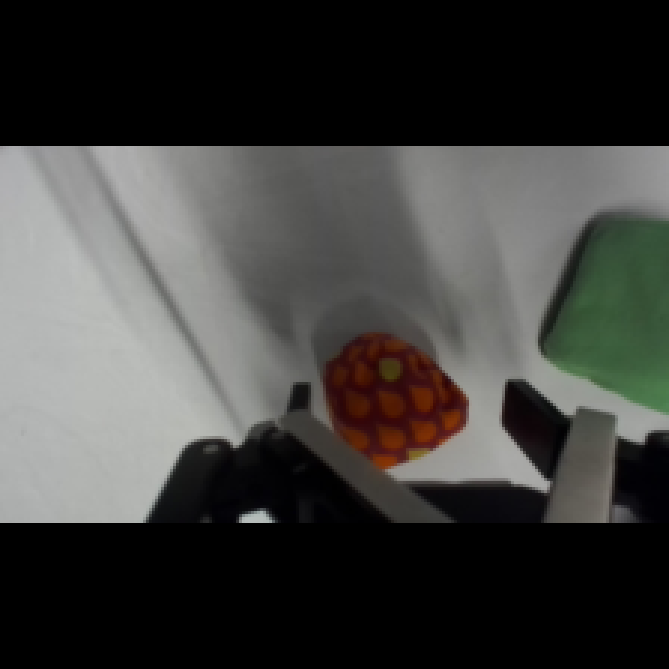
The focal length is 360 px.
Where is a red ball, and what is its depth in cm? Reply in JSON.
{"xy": [392, 398], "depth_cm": 15.4}
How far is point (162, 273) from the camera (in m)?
0.189
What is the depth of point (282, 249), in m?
0.185
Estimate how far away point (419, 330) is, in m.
0.196
